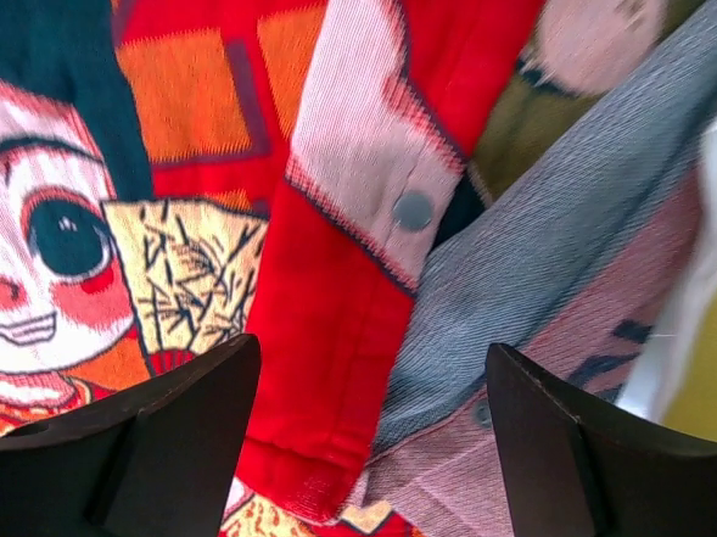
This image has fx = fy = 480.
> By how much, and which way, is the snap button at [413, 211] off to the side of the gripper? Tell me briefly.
Should be 1.4 centimetres right.
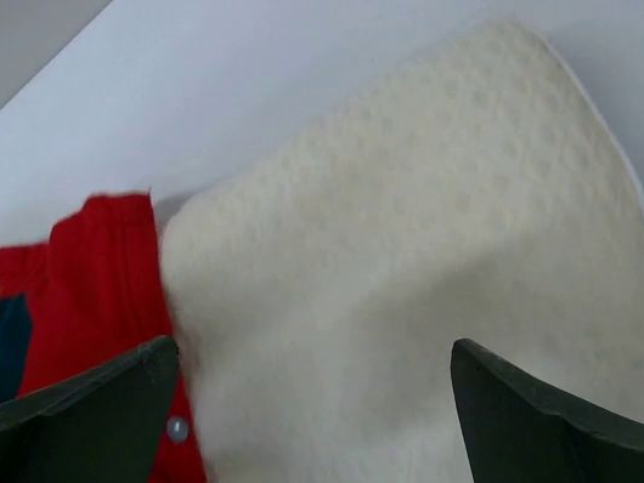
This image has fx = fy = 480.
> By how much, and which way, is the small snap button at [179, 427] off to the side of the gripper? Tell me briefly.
Should be 7.8 centimetres left.
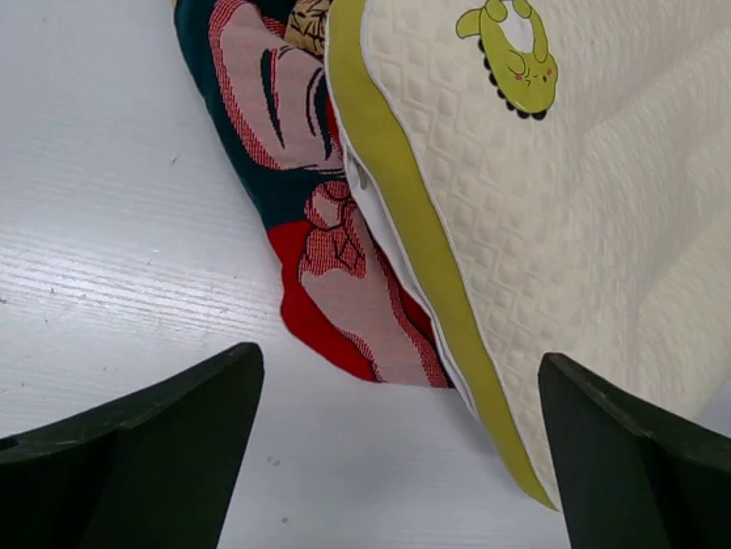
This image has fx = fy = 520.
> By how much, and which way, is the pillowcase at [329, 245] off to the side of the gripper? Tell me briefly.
Should be 5.5 centimetres left.
